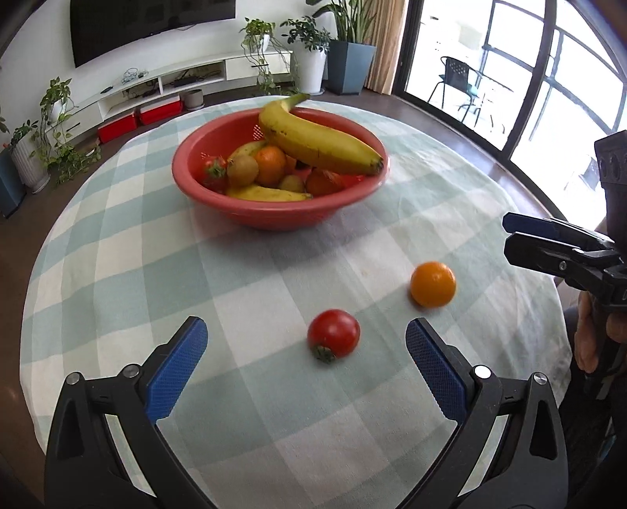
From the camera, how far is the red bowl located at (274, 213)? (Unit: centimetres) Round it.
14

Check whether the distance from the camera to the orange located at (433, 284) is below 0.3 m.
Yes

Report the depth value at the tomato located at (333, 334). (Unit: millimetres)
132

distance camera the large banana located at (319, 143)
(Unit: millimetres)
175

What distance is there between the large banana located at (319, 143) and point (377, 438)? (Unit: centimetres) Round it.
21

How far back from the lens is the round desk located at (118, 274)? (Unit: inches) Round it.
6

